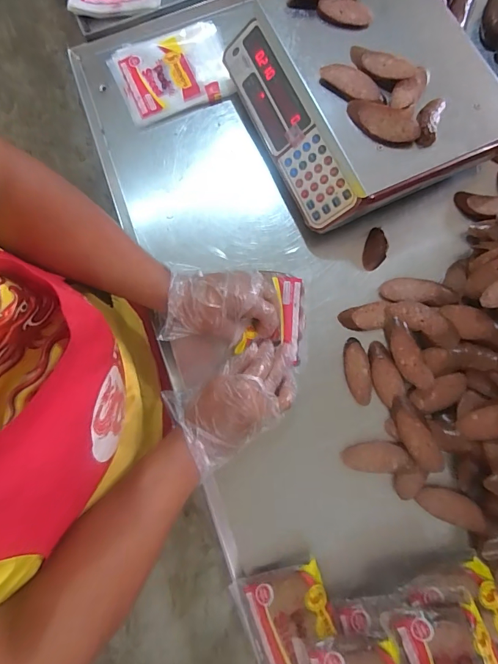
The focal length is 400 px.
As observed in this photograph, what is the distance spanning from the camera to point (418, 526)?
569mm

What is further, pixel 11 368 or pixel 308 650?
pixel 308 650

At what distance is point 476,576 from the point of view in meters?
0.518

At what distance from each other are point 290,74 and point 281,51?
1.42 inches

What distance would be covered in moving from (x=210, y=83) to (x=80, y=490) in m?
0.620

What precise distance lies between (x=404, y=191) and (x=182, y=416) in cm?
44.1

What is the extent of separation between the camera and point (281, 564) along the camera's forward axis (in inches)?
22.32

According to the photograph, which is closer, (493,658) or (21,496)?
(21,496)

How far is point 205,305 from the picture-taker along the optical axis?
53.1cm

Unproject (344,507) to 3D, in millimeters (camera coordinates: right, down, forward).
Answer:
(129, 227, 570)

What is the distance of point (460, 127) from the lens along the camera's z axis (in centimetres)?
50.9

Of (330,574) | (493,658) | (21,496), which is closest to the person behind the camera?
(21,496)

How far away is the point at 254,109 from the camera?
602mm

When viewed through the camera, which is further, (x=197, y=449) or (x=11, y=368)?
(x=197, y=449)

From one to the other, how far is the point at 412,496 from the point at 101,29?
0.896 meters

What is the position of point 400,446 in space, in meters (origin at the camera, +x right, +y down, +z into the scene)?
(0.207, 0.149, 0.566)

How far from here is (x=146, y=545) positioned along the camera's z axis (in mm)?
431

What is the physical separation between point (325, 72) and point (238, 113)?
174 mm

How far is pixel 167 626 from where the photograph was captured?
1336 mm

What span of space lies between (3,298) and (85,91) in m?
0.575

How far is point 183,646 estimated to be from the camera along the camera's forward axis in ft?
4.285

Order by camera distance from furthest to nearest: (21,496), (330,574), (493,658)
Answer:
(330,574) > (493,658) > (21,496)

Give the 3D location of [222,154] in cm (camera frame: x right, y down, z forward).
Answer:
(-4.5, -30.2, 63.4)
